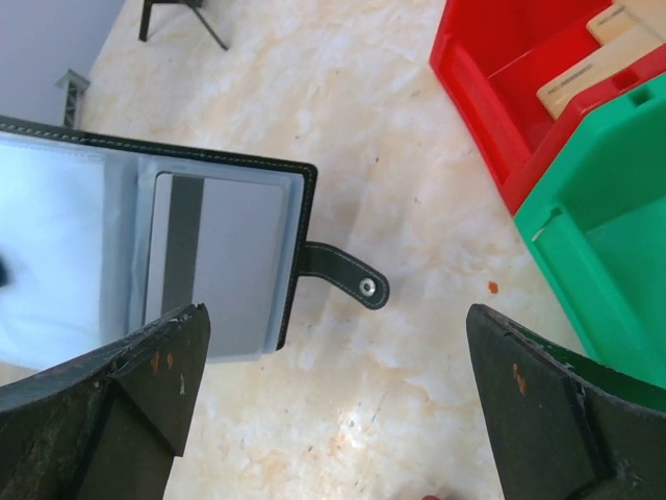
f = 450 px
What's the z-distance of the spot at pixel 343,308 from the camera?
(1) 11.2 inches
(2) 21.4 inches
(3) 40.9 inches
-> 1
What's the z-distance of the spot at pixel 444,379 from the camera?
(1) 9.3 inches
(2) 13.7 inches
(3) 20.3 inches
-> 1
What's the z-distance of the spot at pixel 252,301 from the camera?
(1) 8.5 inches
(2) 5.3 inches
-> 1
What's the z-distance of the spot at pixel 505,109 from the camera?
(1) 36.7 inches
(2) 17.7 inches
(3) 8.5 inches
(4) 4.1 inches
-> 3
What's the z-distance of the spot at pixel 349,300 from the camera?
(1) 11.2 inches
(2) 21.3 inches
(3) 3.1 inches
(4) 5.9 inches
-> 1
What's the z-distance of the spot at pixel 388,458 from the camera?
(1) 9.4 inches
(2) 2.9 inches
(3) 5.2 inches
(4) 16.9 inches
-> 1
